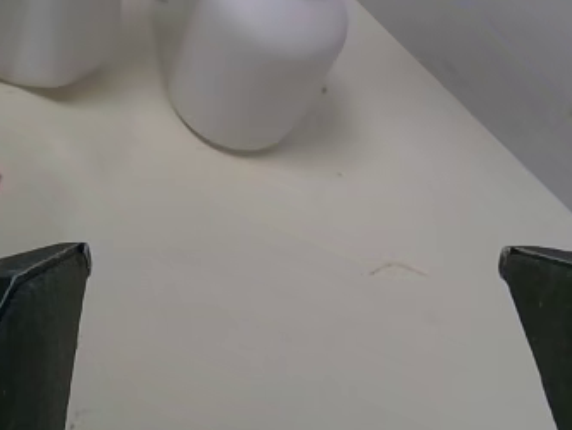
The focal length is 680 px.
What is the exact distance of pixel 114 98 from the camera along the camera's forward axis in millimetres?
347

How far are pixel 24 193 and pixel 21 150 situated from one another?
0.078 ft

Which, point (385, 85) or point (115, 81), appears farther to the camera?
point (385, 85)

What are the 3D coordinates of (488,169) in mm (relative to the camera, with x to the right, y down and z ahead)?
(132, -30, 452)

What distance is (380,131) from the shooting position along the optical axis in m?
0.42

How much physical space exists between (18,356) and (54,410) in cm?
1.7

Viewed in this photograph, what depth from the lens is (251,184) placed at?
35.8cm

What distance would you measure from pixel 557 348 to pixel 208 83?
0.843 ft

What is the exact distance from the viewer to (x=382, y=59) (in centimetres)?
46.5

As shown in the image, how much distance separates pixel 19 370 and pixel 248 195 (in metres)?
0.28

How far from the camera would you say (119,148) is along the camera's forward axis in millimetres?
333

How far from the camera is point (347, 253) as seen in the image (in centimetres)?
36.2

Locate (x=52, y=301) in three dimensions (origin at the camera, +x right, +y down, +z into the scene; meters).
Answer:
(-0.030, 0.011, 0.086)

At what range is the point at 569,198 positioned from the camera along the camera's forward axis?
477mm

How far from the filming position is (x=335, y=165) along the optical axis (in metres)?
0.39

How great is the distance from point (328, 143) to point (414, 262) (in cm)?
8.4

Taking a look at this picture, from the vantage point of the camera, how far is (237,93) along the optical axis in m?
0.32

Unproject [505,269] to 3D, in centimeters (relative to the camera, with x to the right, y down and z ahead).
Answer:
(3.4, 0.8, 10.8)

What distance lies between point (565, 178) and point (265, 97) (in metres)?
0.26
